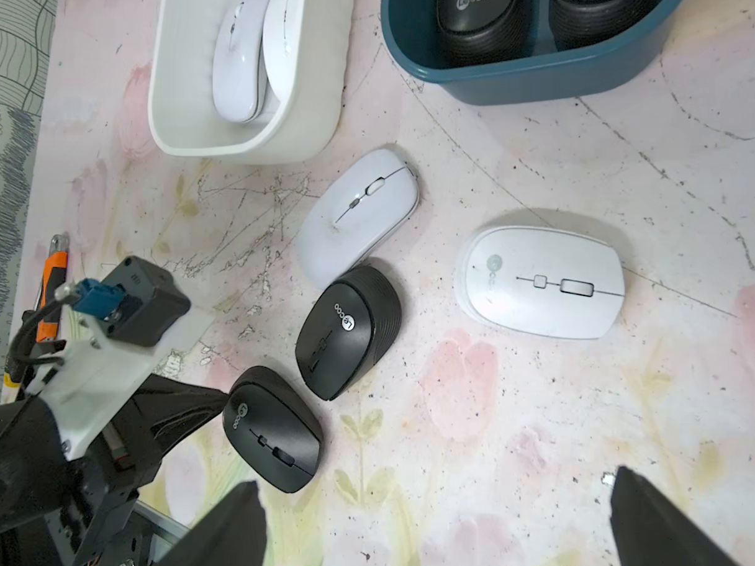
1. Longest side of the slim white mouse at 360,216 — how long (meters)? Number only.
0.108
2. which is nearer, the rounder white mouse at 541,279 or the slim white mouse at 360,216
rounder white mouse
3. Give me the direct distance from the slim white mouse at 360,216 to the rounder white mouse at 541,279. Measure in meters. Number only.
0.132
